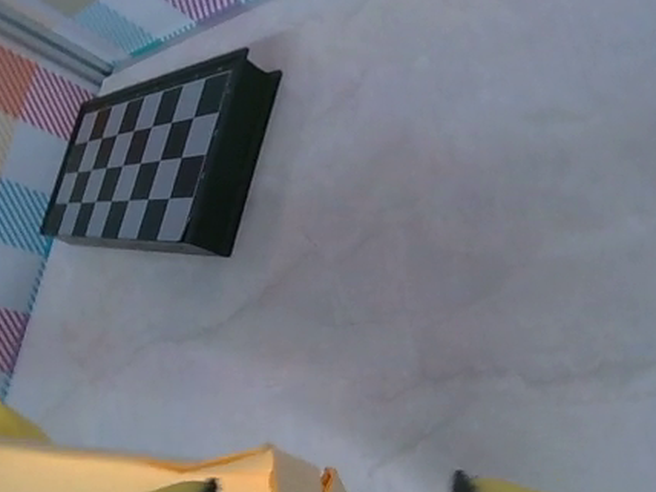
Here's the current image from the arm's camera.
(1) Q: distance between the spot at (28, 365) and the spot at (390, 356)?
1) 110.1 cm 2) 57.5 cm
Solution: 2) 57.5 cm
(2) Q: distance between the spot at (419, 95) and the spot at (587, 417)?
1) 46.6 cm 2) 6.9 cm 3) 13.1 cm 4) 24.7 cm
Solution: 4) 24.7 cm
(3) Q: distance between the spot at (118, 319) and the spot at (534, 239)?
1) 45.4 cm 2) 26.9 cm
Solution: 1) 45.4 cm
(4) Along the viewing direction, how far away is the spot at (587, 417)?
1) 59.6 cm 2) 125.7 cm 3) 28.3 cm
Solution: 3) 28.3 cm
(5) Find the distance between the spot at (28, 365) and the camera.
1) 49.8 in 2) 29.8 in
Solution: 2) 29.8 in
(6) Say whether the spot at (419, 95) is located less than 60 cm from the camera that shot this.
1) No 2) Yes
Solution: 2) Yes
